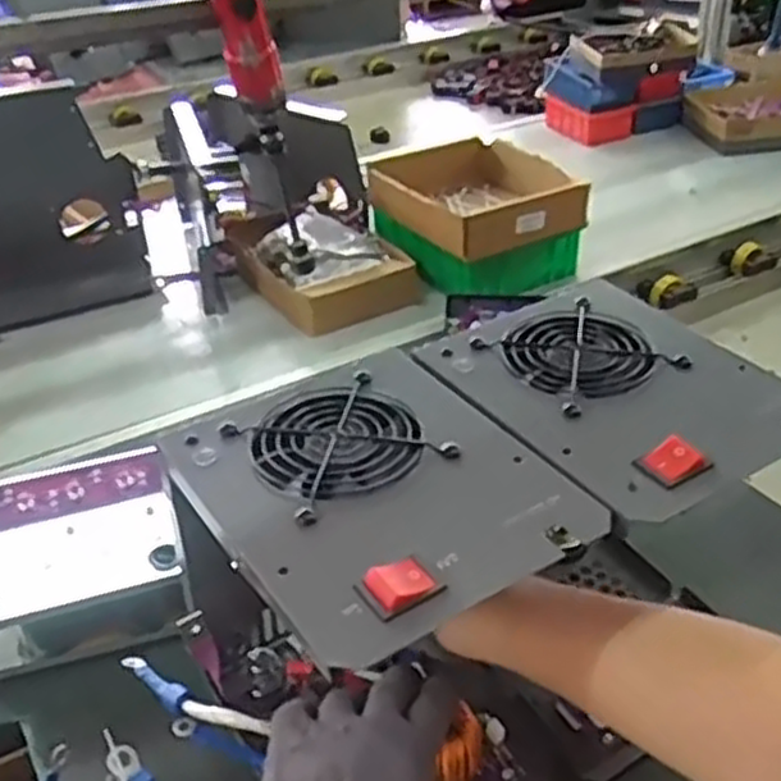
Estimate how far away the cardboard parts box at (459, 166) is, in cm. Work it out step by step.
Edges: (401, 224), (588, 182)
Physical span ≈ 22.7 cm
Apparent span = √((588 − 401)² + (224 − 182)²) = 192 px
Focal length ≈ 910 px
Depth = focal length × physical span ÷ apparent span = 910 × 22.7 ÷ 192 = 107.6 cm
